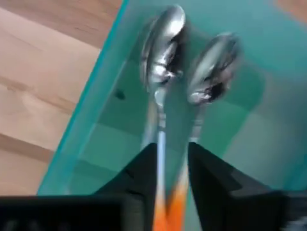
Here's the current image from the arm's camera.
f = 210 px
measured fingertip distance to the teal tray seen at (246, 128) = 9.9 cm.
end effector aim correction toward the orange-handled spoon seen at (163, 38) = 0.4 cm left; 5.5 cm up.
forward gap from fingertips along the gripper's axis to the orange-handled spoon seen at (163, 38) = 5.2 cm.
